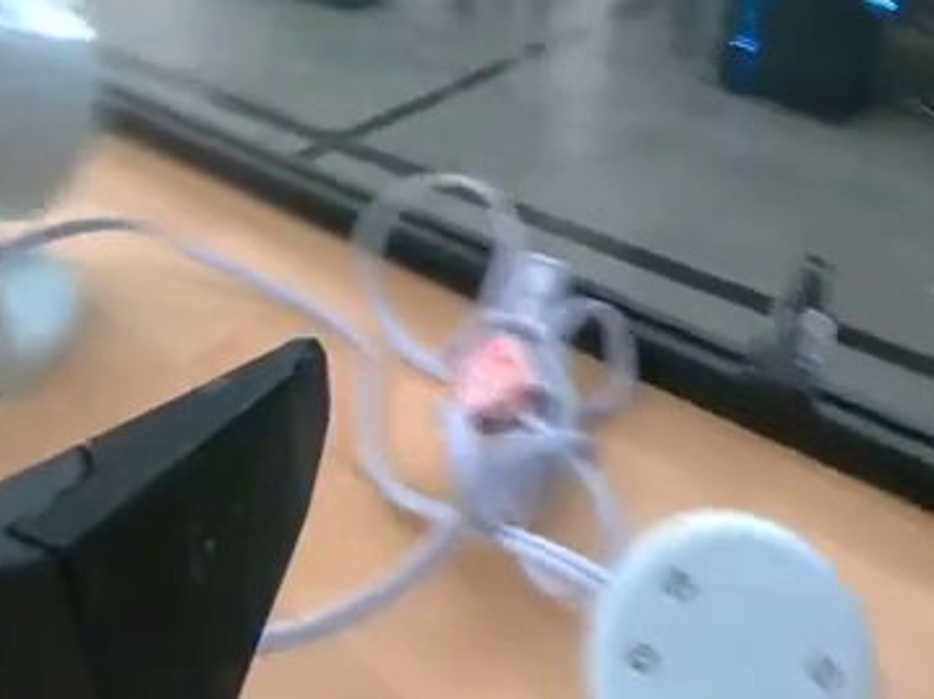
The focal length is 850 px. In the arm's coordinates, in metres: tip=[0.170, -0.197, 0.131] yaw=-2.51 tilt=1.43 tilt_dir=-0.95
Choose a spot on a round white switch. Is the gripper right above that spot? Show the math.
Round white switch: pixel (729, 606)
Going straight down, the gripper lands: below the image
Error right in the image ≈ 0.041 m
Error up in the image ≈ 0.056 m
Image right, in the arm's axes = (cos(yaw), sin(yaw)) = (cos(-2.51), sin(-2.51)) = (-0.807, -0.590)
Image up, in the arm's axes = (-sin(yaw), cos(yaw)) = (0.590, -0.807)
Move = error right × image right + error up × image up = 0.041 × (-0.807, -0.590) + 0.056 × (0.590, -0.807) = (0.000, -0.069) m
New position = tip + move = (0.170, -0.197) + (0.000, -0.069) = (0.170, -0.266) m
Distance to move = √(0.000² + (-0.069)²) = 0.069 m
Lined up (within 0.02 m)? 0.069 ≥ 0.02, so no
